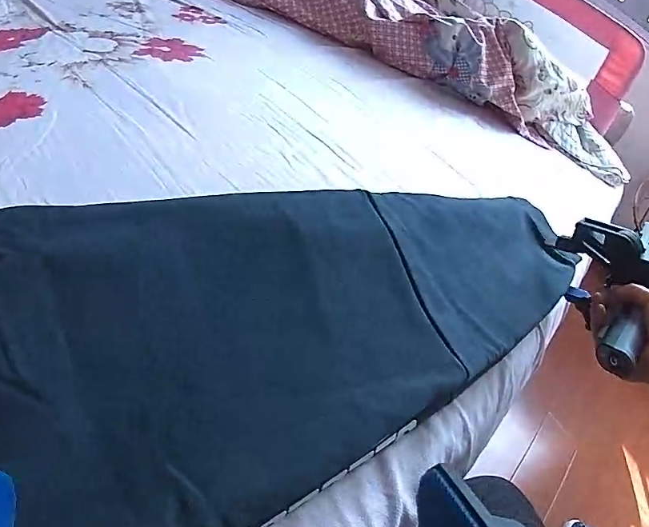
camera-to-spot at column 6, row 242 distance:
25.3 cm
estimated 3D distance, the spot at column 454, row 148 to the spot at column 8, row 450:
70.5 cm
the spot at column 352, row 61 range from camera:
86.5 cm
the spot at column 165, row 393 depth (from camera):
24.3 cm
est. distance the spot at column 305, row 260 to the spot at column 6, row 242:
20.6 cm
